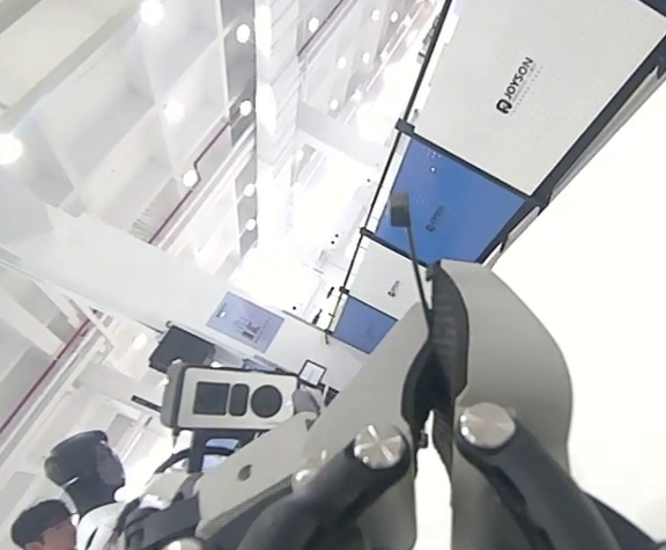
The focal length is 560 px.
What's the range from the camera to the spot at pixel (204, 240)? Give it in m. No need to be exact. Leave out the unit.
8.58
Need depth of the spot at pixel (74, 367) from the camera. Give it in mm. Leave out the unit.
7790
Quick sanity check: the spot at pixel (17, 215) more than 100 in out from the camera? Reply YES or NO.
YES
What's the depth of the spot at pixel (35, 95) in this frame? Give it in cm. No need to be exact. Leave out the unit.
645
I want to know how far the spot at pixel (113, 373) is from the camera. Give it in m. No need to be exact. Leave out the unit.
7.91
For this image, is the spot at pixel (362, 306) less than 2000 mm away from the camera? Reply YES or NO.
NO
